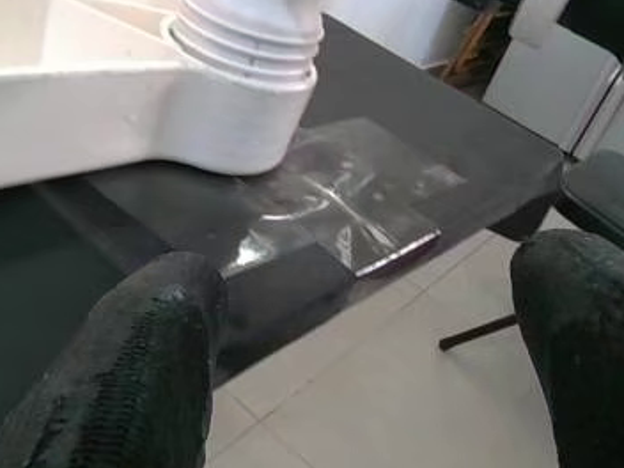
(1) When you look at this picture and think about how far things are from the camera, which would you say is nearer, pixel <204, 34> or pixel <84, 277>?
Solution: Pixel <84, 277>.
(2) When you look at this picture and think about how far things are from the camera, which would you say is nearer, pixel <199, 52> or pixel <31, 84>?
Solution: Pixel <31, 84>.
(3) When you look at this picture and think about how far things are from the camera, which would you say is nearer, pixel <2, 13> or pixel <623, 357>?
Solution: Pixel <623, 357>.
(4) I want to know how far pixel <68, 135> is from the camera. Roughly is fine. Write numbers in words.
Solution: Twenty-one centimetres.
